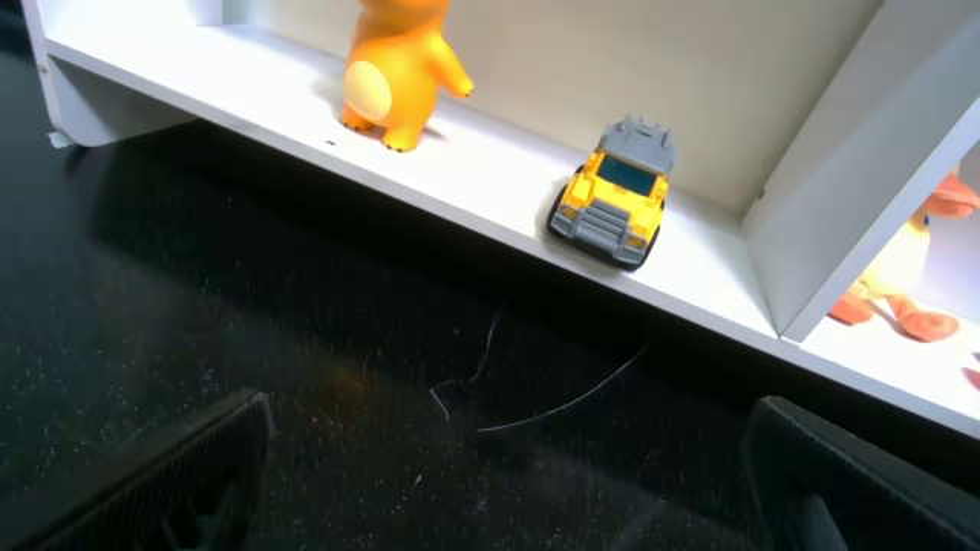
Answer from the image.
1. Before I do anything, I need to know how wide the truck is. Report lengths in cm.
Best guess: 5.5 centimetres.
